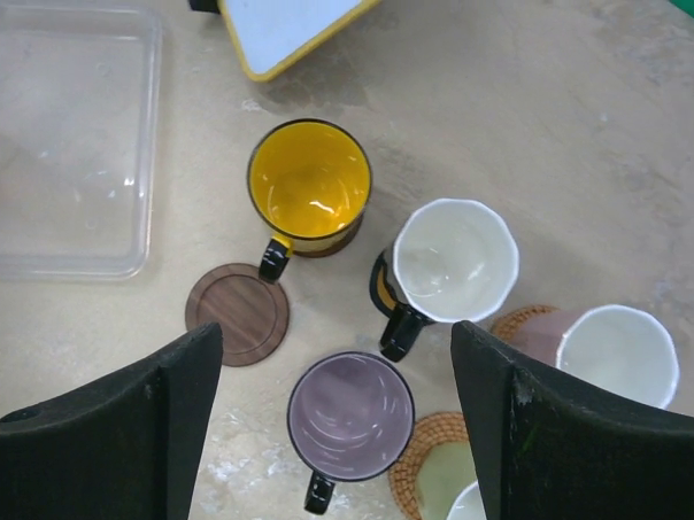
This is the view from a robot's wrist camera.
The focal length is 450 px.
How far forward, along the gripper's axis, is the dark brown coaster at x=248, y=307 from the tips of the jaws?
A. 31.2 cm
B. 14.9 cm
B
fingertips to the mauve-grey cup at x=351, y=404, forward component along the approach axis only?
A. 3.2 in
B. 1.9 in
A
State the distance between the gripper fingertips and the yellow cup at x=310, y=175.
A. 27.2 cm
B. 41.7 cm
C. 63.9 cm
A
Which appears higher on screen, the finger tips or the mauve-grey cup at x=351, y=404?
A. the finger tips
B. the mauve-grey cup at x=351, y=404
A
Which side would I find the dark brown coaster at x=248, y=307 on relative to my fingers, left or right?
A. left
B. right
A
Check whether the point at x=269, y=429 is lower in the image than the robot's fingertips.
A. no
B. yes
B
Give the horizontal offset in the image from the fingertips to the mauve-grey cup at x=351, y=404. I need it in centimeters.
1.1 cm right
